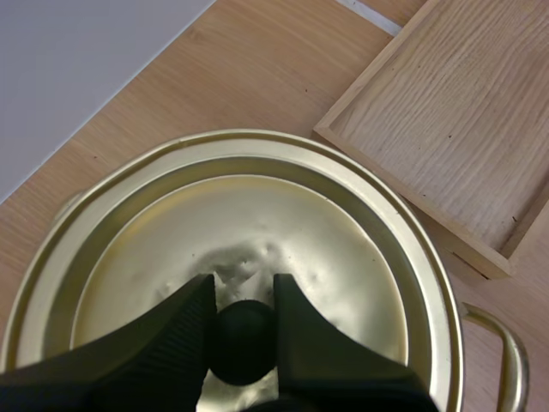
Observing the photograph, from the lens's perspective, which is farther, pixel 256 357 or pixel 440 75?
pixel 440 75

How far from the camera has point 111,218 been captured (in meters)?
0.133

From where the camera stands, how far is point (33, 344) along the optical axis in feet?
0.381

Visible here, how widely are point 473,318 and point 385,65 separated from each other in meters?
0.192

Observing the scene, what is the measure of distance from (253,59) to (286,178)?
169mm

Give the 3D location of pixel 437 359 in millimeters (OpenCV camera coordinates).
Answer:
(60, 59, 127)

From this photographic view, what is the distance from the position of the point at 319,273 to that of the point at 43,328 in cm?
10.5

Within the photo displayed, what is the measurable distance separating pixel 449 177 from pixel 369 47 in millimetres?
127

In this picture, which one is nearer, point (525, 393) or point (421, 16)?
point (525, 393)

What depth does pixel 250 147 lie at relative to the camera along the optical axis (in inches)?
5.59

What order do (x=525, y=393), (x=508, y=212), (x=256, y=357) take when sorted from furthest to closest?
(x=508, y=212) > (x=525, y=393) > (x=256, y=357)

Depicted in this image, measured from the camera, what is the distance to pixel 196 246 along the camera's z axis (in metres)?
0.139

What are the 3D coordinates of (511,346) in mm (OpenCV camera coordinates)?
(94, 57, 134)

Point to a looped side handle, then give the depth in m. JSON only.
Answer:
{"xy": [506, 344], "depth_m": 0.136}

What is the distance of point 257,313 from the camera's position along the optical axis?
0.369ft

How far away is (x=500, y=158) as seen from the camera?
0.243m

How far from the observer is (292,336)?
72 mm

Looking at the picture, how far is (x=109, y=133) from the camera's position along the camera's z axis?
0.257m

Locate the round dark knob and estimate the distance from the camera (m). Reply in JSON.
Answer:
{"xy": [242, 344], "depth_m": 0.108}
